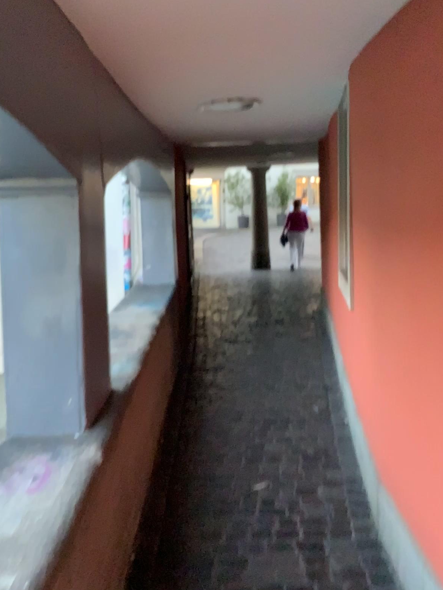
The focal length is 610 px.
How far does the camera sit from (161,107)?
11.7 ft

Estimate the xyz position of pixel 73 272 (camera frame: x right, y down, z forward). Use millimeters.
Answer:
(-509, -79, 2066)

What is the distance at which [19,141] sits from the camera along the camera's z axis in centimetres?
165

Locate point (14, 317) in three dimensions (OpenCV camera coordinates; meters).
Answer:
(-0.71, 0.08, 2.06)

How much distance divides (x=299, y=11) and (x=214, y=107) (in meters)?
1.84

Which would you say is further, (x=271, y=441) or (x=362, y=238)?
(x=271, y=441)

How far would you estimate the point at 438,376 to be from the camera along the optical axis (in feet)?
5.94

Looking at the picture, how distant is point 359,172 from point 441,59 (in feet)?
2.95

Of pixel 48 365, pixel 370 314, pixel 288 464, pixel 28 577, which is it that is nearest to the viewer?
pixel 28 577

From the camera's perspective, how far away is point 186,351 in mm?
4957

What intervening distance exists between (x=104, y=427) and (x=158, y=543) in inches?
24.1

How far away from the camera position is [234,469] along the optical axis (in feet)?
10.1

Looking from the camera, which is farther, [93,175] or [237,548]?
[237,548]

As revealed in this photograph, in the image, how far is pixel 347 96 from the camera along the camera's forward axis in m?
2.87

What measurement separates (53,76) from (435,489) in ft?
5.41

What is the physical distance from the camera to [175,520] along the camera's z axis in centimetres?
259

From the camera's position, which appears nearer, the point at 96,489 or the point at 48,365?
the point at 96,489

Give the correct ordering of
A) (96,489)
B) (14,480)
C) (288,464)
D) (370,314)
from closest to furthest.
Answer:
(14,480) → (96,489) → (370,314) → (288,464)

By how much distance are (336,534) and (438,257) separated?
1.30 metres

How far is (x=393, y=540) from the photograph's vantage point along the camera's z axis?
230 centimetres

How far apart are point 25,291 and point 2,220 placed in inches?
10.0

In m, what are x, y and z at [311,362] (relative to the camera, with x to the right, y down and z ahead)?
(0.72, 0.54, 4.96)

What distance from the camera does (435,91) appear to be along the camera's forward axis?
5.36 ft
